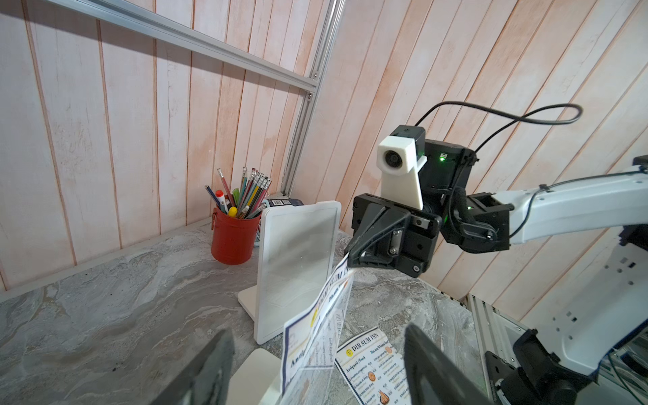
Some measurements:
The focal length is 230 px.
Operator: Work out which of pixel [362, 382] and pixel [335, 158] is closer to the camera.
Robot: Pixel [362, 382].
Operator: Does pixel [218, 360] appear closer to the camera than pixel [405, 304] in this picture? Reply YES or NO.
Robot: YES.
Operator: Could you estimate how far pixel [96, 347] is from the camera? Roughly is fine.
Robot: 30 centimeters.
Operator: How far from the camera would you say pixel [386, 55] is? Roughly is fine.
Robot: 67 centimeters.
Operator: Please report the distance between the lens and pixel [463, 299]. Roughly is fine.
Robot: 74 centimeters.
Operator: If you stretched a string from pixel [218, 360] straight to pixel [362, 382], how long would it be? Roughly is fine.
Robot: 39 centimeters.
